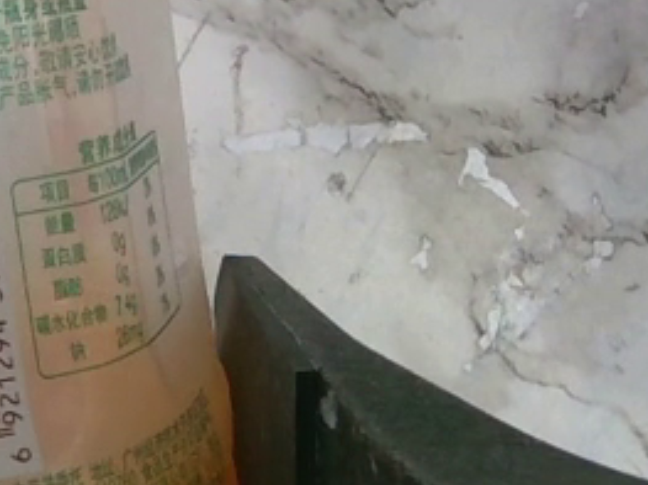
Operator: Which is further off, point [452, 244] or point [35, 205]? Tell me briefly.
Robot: The more distant is point [452, 244].
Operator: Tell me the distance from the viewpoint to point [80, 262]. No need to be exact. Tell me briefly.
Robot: It's 4 inches away.
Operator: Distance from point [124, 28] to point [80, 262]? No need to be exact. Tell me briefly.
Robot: My estimate is 1 inch.
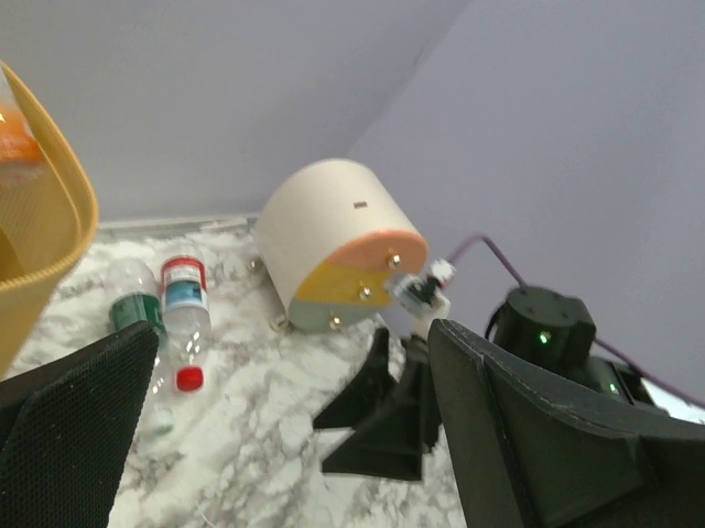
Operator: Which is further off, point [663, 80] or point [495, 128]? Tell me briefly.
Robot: The more distant is point [495, 128].
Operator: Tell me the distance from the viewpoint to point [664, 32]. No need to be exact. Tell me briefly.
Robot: It's 30 inches away.
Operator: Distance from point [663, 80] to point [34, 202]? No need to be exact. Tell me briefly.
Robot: My estimate is 34 inches.
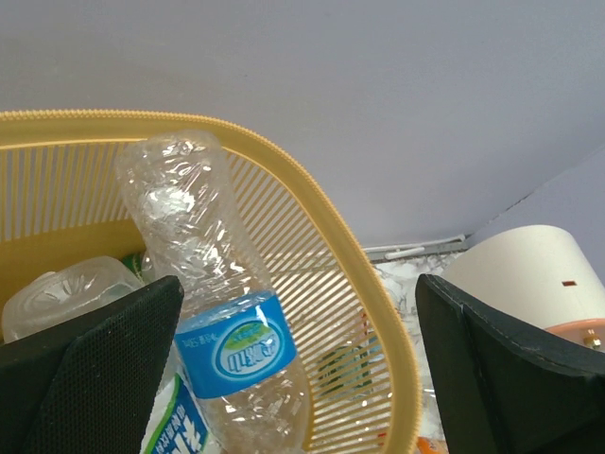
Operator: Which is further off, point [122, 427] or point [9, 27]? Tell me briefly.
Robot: The more distant is point [9, 27].
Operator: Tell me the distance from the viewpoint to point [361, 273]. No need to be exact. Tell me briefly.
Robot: It's 11 inches away.
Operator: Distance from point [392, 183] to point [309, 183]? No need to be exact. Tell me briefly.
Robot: My estimate is 12 inches.
